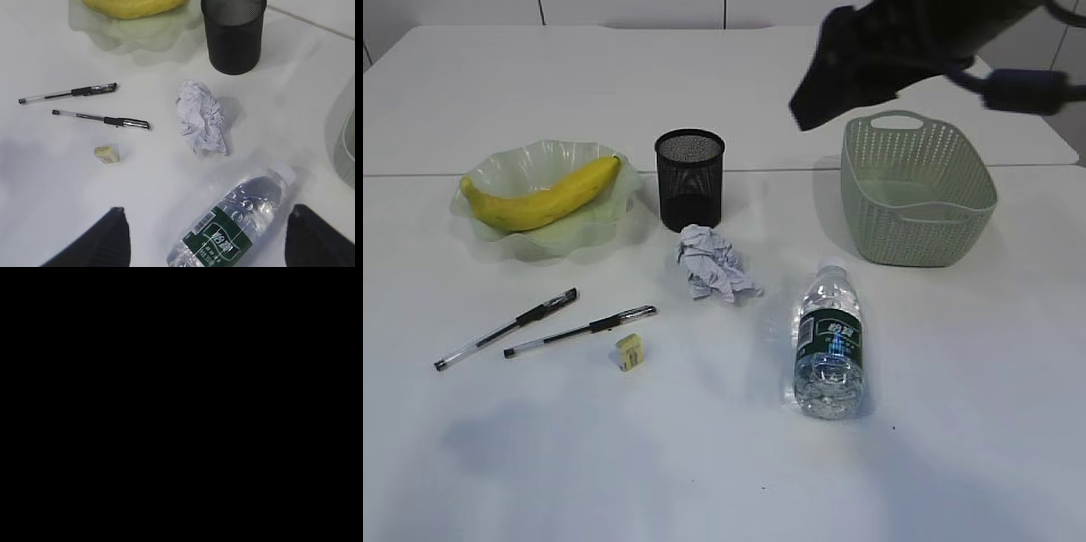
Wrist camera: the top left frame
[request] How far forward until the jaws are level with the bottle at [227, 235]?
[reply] ~17.9 cm
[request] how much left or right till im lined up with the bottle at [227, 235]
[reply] Right 2.7 cm
